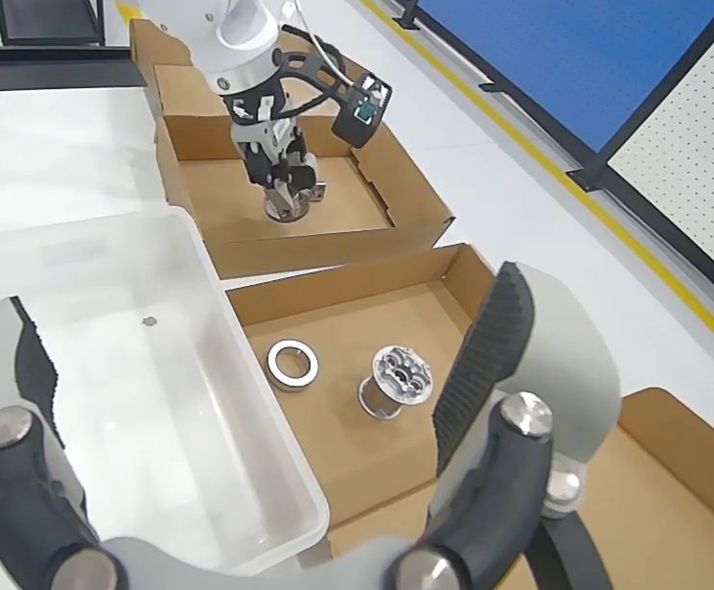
Question: ok so the surface at (530, 414) and the surface at (698, 439), which one is further away from the camera in this shot
Answer: surface at (698, 439)

Question: From where this photo was taken, how far away is the surface at (569, 434), in cm?
Answer: 8.9

Question: How far into the scene is the surface at (323, 467), counting from the camera, in cm?
Answer: 39.4

Question: Taking depth into account, what's the distance between the surface at (65, 344) and the surface at (323, 467), in cm?
Answer: 24.4

